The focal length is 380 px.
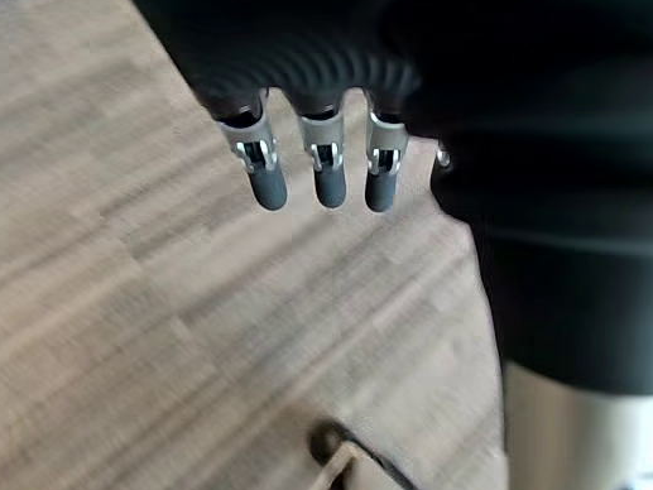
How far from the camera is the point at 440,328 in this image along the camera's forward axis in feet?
2.105

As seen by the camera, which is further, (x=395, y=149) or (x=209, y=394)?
(x=209, y=394)

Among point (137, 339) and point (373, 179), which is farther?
point (137, 339)

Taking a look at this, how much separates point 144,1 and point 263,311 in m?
0.573

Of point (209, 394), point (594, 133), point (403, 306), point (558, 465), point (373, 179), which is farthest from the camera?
point (403, 306)

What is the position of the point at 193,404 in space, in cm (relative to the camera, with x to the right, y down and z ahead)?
(-19.1, 23.1, 56.0)

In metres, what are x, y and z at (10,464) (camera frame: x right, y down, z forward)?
(-0.412, 0.287, 0.512)

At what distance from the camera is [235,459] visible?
0.542 meters

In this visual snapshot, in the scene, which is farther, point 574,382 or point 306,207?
point 306,207

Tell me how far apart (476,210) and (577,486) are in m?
0.056

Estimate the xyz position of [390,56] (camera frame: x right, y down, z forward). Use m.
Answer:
(0.010, -0.030, 0.061)

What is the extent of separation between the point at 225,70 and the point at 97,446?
622 mm

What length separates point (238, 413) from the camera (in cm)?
56.2

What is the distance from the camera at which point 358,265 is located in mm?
663

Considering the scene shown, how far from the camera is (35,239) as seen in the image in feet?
1.996

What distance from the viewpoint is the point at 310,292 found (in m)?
0.636

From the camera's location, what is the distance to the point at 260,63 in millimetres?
74

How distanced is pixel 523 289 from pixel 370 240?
0.619 metres

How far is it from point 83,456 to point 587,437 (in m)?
0.644

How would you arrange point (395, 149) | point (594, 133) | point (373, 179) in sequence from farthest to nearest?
point (373, 179), point (395, 149), point (594, 133)

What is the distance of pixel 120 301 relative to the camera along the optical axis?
0.589 meters

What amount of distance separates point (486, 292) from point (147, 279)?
616 millimetres

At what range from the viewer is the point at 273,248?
65.6 centimetres
